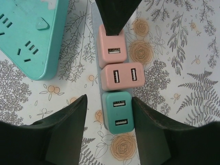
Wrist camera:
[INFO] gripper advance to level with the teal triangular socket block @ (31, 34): 2.4 inches
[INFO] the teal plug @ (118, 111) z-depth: 5.1 inches
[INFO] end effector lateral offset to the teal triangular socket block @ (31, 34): Left: 3.6 inches
